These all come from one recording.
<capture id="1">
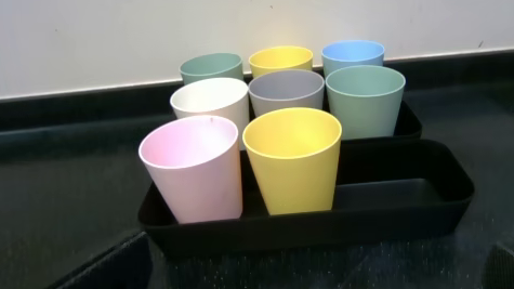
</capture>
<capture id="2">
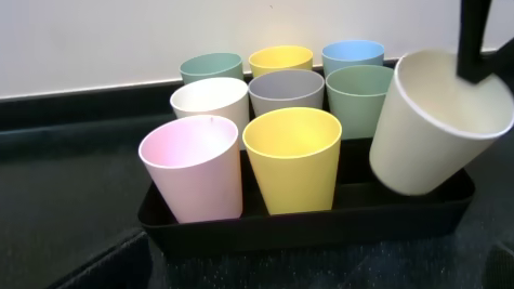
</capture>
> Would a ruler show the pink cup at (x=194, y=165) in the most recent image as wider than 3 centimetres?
Yes
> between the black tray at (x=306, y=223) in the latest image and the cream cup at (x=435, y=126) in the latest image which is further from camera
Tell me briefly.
Farther: the black tray
